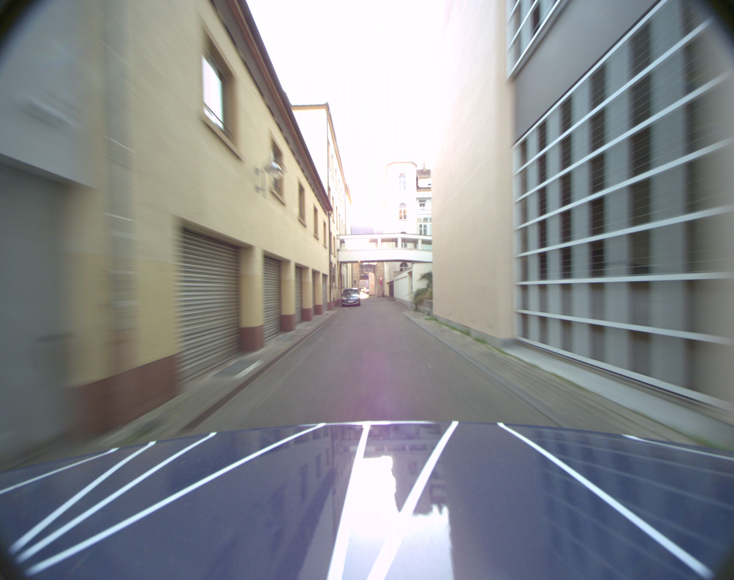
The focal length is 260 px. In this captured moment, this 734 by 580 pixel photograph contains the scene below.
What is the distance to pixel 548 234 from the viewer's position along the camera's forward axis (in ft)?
53.8

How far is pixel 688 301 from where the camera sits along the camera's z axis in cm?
264

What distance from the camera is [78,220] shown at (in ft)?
8.92

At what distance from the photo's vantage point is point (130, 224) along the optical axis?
333 cm

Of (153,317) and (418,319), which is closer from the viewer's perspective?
(153,317)

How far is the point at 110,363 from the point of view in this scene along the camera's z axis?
2932mm

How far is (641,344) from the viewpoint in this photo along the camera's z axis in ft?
9.91

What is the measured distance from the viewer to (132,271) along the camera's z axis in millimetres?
3357

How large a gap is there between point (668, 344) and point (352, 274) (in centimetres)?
4475

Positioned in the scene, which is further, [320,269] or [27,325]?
[320,269]

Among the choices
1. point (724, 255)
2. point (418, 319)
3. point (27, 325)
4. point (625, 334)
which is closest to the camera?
point (724, 255)

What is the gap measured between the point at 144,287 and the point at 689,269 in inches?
251

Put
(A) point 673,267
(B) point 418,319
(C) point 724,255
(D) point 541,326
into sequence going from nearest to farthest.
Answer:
(C) point 724,255, (A) point 673,267, (D) point 541,326, (B) point 418,319

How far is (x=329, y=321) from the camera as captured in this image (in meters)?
14.5

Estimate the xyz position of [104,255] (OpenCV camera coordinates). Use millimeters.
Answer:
(-3032, -435, 2962)

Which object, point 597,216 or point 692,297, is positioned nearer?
point 692,297

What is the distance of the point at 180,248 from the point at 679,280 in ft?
23.3

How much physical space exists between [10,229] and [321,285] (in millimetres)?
14759

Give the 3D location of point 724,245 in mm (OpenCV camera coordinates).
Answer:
(2835, -379, 2051)

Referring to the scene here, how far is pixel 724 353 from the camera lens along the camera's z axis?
2076mm

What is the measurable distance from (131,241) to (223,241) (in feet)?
6.96

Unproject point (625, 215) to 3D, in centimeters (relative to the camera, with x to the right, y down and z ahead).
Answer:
(325, -97, 326)

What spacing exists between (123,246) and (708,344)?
642 centimetres
